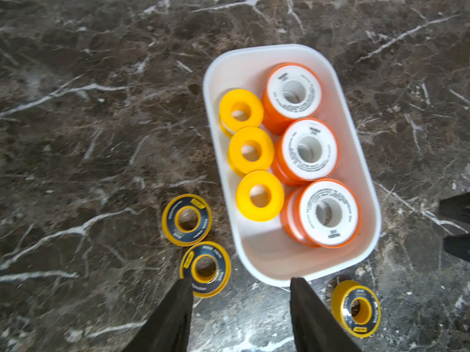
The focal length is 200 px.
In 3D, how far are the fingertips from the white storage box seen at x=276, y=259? 15.9 cm
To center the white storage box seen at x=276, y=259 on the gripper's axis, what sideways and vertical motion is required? right 4.4 cm and down 10.6 cm
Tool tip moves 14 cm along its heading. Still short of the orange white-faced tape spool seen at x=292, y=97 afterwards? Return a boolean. true
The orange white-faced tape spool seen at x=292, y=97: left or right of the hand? right
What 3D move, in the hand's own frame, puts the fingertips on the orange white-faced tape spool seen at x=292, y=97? right 6.9 cm, up 5.7 cm and forward 21.3 cm
